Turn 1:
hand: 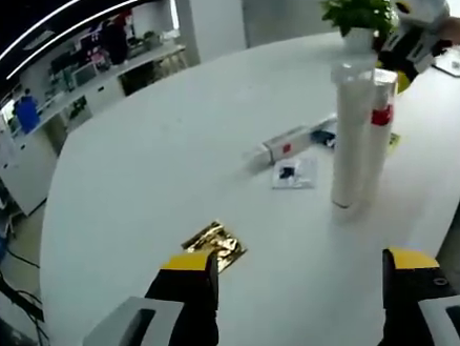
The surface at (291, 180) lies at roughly 12.6 inches from the camera.
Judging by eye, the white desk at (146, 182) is 16.2 inches from the camera.
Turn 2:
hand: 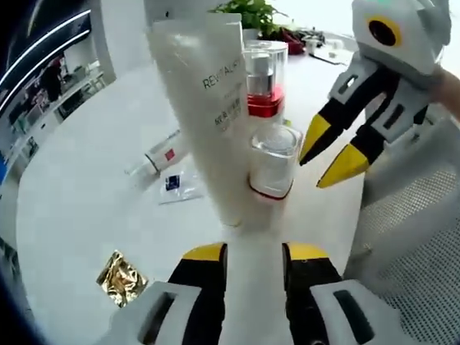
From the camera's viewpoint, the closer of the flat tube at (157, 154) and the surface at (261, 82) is the surface at (261, 82).
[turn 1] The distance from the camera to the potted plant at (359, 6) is 24.4 inches.
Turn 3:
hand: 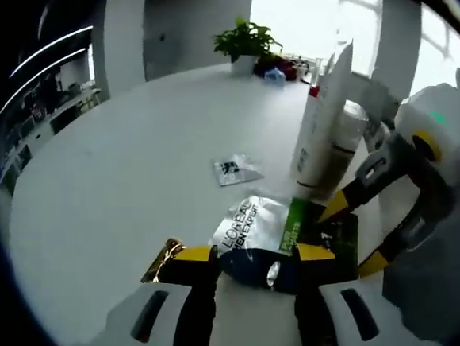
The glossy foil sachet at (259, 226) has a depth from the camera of 6.9 inches.
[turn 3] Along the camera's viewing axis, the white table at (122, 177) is 9.3 inches out.
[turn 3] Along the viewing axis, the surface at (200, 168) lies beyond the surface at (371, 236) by 4.0 inches.
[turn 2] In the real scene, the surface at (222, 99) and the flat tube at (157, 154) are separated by 7.9 inches, point to point.
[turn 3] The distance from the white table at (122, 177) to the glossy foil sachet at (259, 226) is 8.9 inches.
